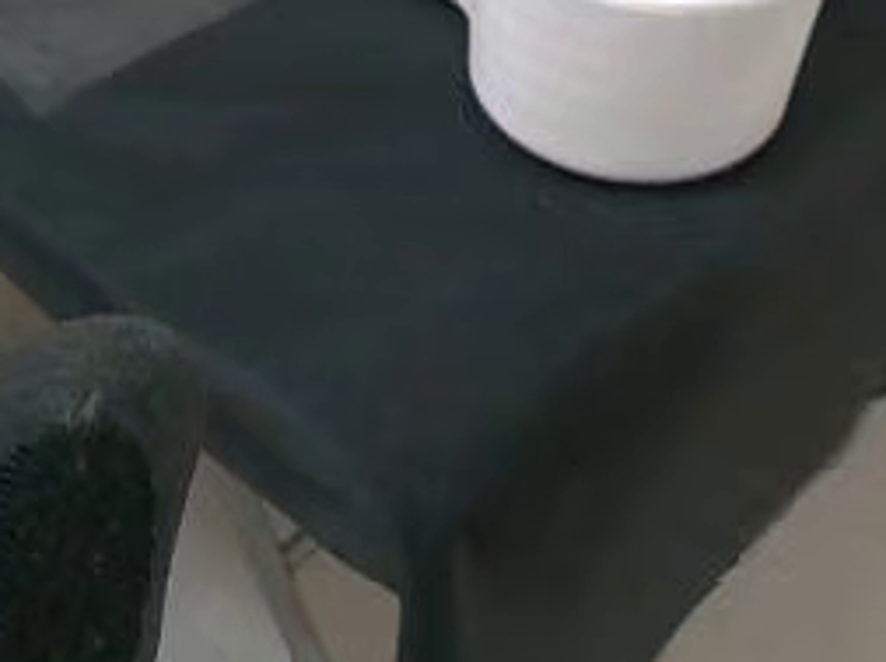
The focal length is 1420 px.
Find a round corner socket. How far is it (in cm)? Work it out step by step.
Location: (621, 82)
Edges: (469, 24), (808, 45)
Apparent size = √((808 − 469)² + (45 − 24)²) = 340 px
Real size ≈ 5.6 cm
Distance = focal length × real size / apparent size = 1420 × 5.6 / 340 = 23.4 cm
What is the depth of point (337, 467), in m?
0.200
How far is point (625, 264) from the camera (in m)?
0.228
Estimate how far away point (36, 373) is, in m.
0.086
